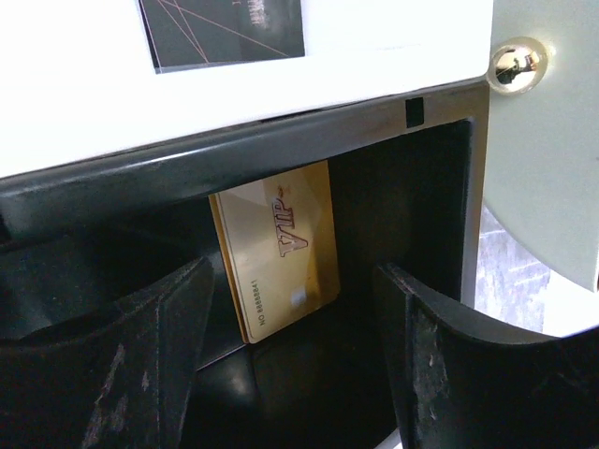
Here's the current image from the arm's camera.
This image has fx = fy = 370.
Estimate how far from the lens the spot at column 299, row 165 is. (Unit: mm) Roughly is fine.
76 mm

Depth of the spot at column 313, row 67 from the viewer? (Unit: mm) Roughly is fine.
75 mm

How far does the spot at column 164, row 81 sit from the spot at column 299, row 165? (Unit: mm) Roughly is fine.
29 mm

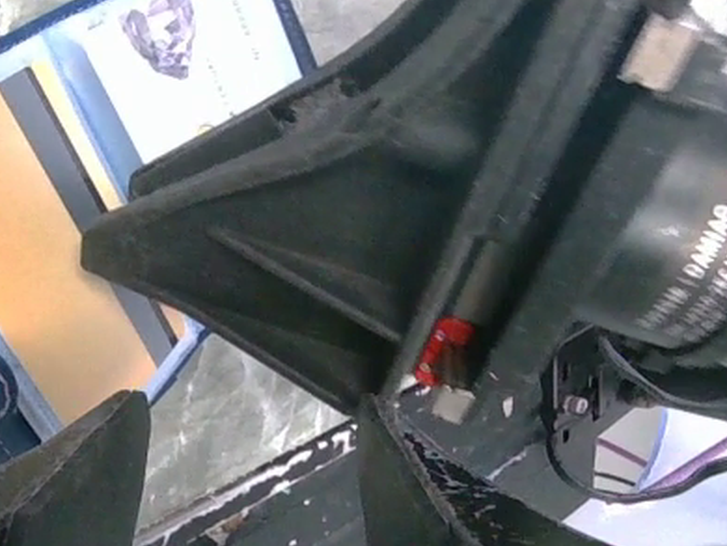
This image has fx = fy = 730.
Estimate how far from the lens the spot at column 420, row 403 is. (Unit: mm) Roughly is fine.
315 mm

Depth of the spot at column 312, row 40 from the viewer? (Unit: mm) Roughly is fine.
253 mm

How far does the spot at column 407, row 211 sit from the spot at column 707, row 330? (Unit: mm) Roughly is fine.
63 mm

